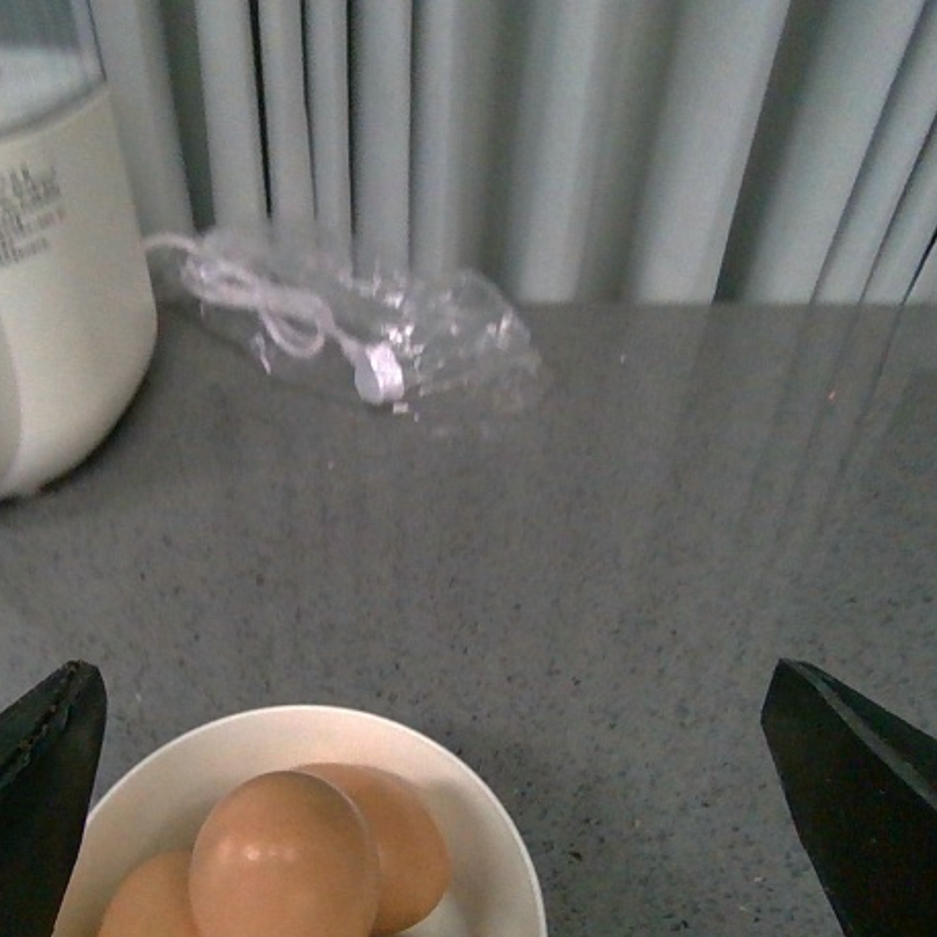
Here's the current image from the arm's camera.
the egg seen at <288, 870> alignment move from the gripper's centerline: 2.1 centimeters left / 7.7 centimeters down
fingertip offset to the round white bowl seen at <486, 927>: 2.6 centimeters right / 12.4 centimeters down / 4.7 centimeters forward
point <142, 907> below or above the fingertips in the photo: below
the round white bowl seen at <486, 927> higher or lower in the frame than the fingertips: lower
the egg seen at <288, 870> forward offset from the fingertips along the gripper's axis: 2.9 centimeters
